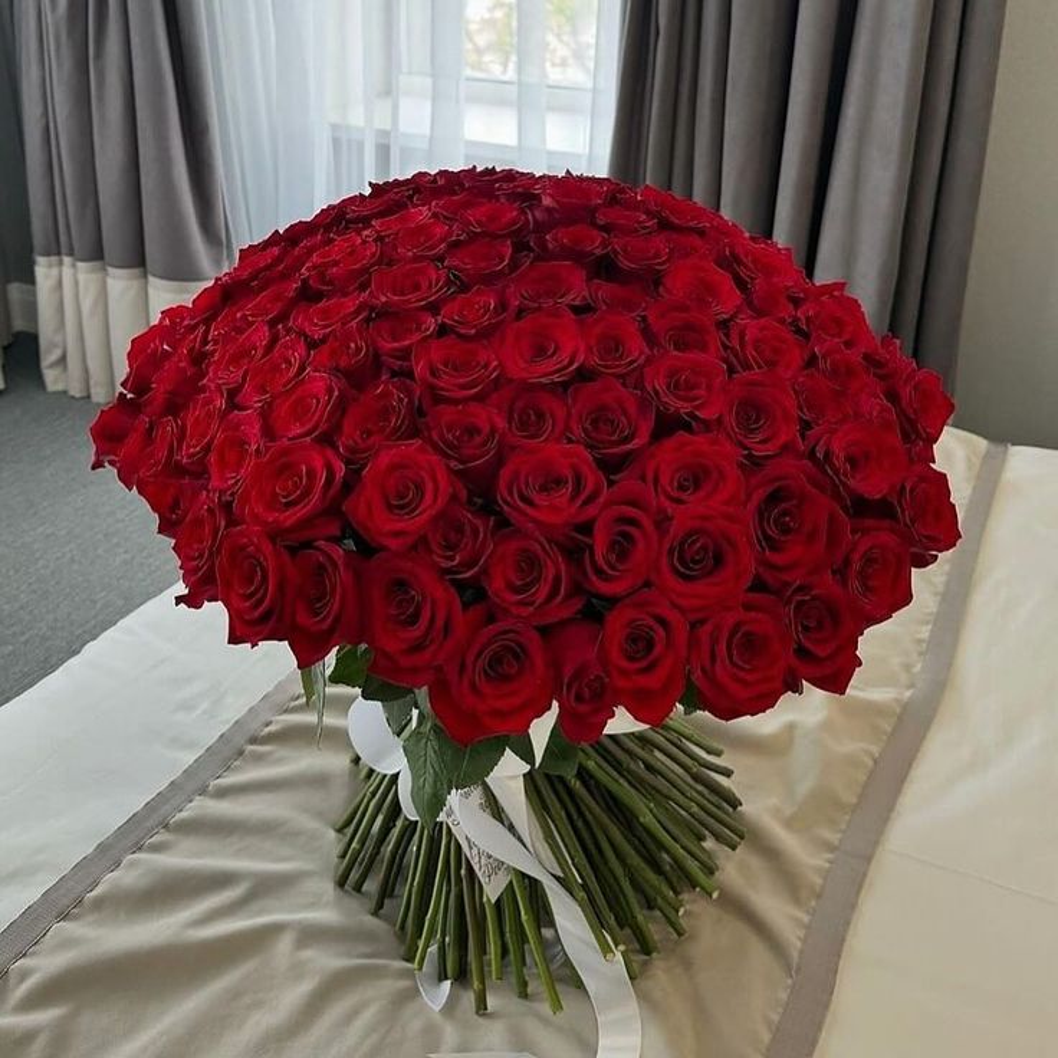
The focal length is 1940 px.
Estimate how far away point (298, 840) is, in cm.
142.1
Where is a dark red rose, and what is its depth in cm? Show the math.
Position in the image: (646, 654)
Edge pixels: (641, 591), (651, 726)
Size in the image = √((651 - 641)² + (726 - 591)²) = 135 px
Real size ≈ 7.8 cm
Depth = focal length × real size / size in the image = 1940 × 7.8 / 135 = 112.1 cm
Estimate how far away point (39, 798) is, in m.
1.434
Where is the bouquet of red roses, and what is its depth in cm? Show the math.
Position in the image: (538, 515)
Edge pixels: (200, 299), (840, 687)
Size in the image = √((840 - 200)² + (687 - 299)²) = 748 px
Real size ≈ 45.4 cm
Depth = focal length × real size / size in the image = 1940 × 45.4 / 748 = 117.7 cm
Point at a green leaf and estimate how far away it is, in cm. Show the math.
Position in the image: (429, 768)
Edge pixels: (427, 719), (430, 821)
Size in the image = √((430 - 427)² + (821 - 719)²) = 102 px
Real size ≈ 6.4 cm
Depth = focal length × real size / size in the image = 1940 × 6.4 / 102 = 121.7 cm
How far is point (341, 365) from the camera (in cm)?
119.2
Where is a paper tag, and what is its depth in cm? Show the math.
Position in the image: (472, 850)
Edge pixels: (454, 791), (499, 897)
Size in the image = √((499 - 454)² + (897 - 791)²) = 115 px
Real size ≈ 7.8 cm
Depth = focal length × real size / size in the image = 1940 × 7.8 / 115 = 131.6 cm
